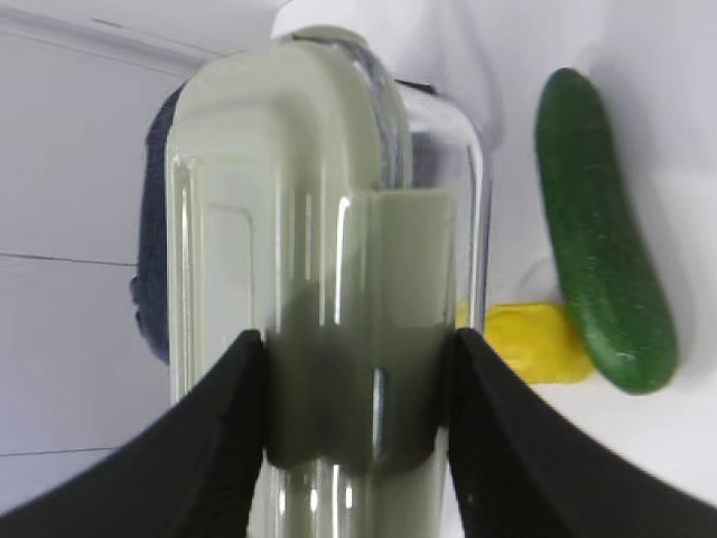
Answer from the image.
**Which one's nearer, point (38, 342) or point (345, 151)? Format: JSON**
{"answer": "point (345, 151)"}

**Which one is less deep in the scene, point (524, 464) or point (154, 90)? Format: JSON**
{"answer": "point (524, 464)"}

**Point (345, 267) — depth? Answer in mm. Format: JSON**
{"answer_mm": 95}

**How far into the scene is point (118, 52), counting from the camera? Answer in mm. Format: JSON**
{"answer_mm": 956}

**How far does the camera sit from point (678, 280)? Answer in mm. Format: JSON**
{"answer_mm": 261}

